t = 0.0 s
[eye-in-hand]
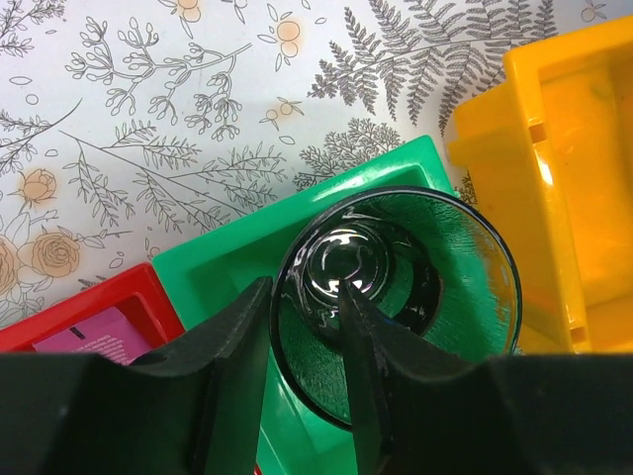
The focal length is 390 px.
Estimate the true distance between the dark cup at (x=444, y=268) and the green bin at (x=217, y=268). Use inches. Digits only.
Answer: 3.7
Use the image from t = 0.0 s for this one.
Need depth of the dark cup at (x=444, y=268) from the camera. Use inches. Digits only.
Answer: 6.3
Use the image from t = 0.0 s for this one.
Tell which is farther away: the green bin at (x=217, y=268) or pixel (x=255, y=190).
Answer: pixel (x=255, y=190)
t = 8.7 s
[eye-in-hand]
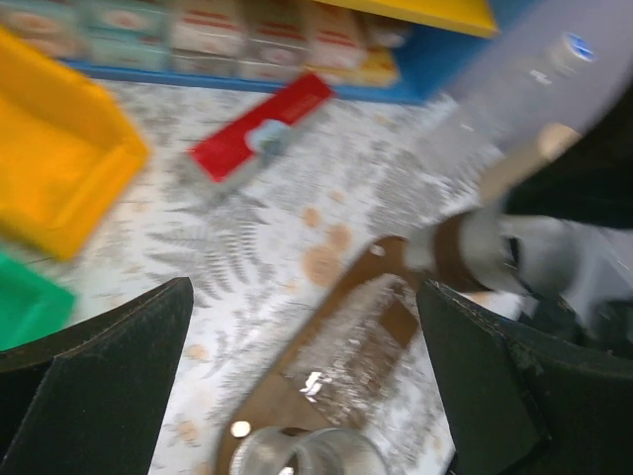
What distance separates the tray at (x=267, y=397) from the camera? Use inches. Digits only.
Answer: 12.7
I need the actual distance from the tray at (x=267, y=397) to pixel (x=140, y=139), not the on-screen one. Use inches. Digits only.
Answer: 9.6
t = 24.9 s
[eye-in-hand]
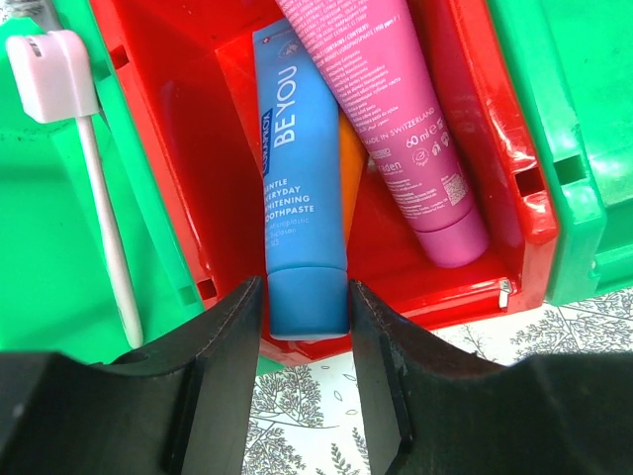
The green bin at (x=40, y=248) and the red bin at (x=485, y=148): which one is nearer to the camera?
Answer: red bin
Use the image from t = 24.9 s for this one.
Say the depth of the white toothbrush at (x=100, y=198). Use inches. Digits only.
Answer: 6.9
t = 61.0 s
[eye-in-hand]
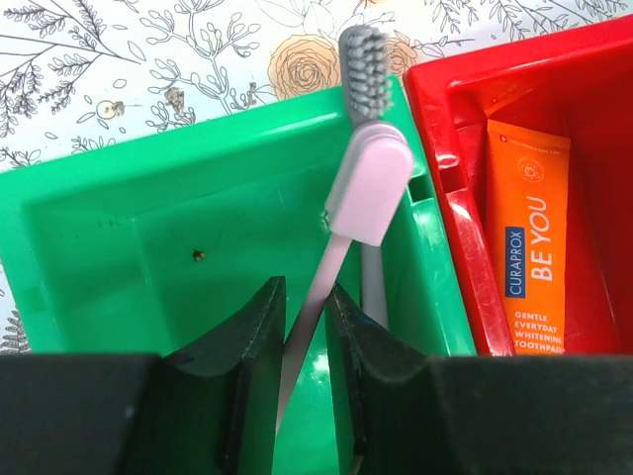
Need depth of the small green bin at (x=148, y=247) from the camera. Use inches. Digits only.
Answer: 6.9
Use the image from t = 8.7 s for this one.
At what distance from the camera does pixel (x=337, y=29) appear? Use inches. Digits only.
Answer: 17.2
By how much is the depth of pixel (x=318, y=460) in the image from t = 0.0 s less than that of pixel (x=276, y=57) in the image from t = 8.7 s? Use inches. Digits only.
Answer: 6.9
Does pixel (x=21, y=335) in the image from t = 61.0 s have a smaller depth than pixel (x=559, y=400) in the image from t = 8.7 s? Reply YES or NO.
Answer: NO
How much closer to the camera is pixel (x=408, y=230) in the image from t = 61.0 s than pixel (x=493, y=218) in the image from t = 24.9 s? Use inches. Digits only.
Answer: 1.2
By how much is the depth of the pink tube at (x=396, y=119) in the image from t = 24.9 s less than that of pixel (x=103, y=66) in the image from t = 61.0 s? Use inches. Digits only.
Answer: 1.4
